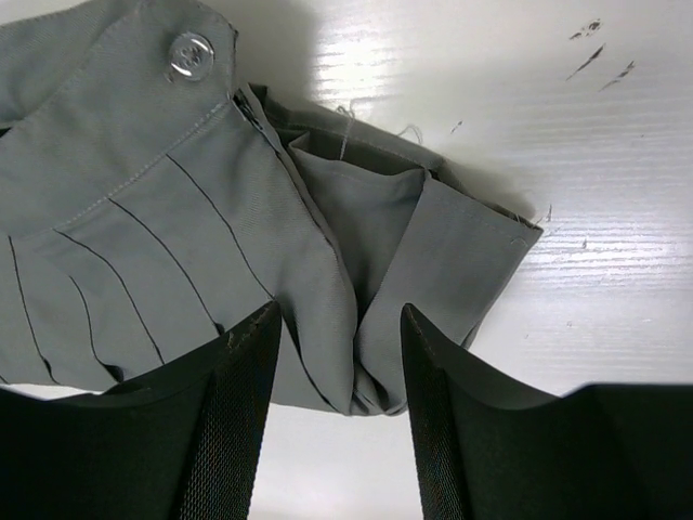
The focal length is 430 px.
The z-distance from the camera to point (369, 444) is 0.295 m.
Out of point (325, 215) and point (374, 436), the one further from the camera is point (374, 436).
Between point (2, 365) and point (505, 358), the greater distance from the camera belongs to point (2, 365).
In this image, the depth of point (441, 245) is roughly 0.190 m.
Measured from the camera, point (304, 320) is 0.211 m away.
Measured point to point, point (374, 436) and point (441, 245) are 0.164 m apart.
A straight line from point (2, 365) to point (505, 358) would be 0.327 m long.
